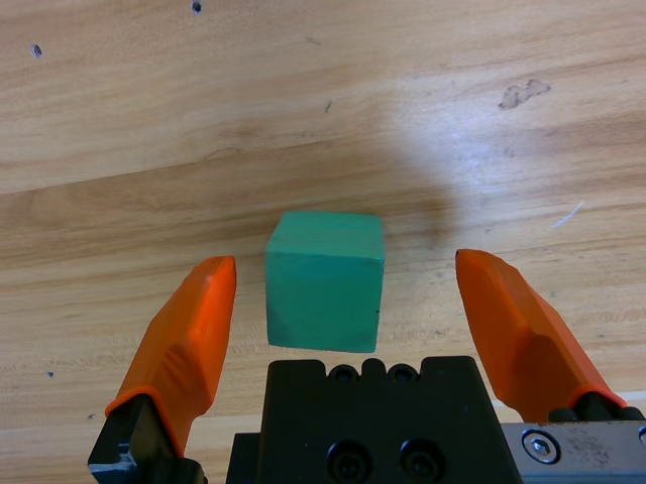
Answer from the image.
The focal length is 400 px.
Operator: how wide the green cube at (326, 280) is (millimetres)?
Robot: About 40 mm.
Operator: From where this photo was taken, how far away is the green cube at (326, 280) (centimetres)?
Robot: About 13.5 cm.
